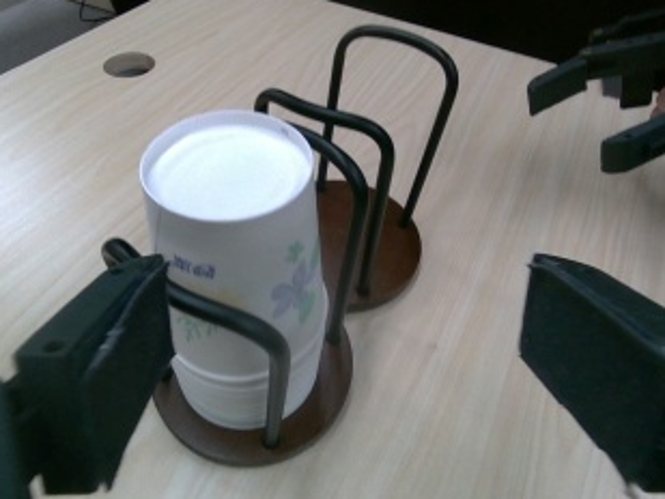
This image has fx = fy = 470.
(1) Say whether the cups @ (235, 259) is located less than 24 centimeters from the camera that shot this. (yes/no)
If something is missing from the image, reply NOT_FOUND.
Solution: yes
